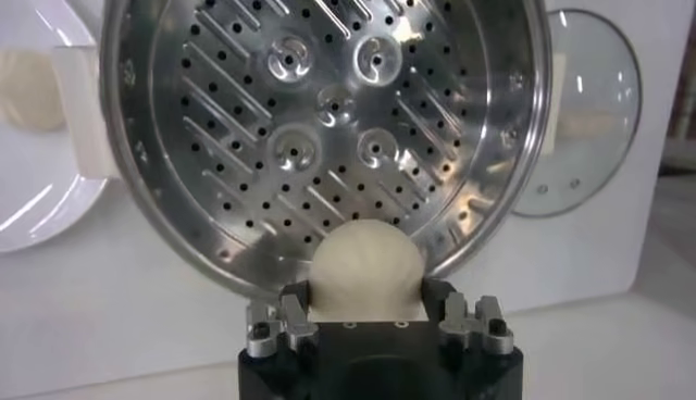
Q1. So how far away from us is the perforated tray at pixel (x=327, y=120) in this picture? Reply in plain English.
A1. About 303 millimetres from the camera.

Q2. So how far away from us is pixel (x=587, y=362) in this picture? Reply in plain English.
A2. About 479 millimetres from the camera.

Q3. So how far away from us is pixel (x=671, y=172) in this picture? Reply in plain English.
A3. About 1231 millimetres from the camera.

Q4. So how far away from us is pixel (x=129, y=344) in this picture? Reply in plain English.
A4. About 464 millimetres from the camera.

Q5. So how far away from us is pixel (x=308, y=204) in this picture? Reply in plain English.
A5. About 326 millimetres from the camera.

Q6. So how far away from us is pixel (x=102, y=89) in this picture? Reply in plain English.
A6. About 201 millimetres from the camera.

Q7. Guess how far pixel (x=610, y=215) is from the lens. Reply in plain English.
A7. It's roughly 579 millimetres from the lens.

Q8. What's the distance from my viewpoint to pixel (x=275, y=175)? Reply in plain English.
A8. Its depth is about 310 millimetres.

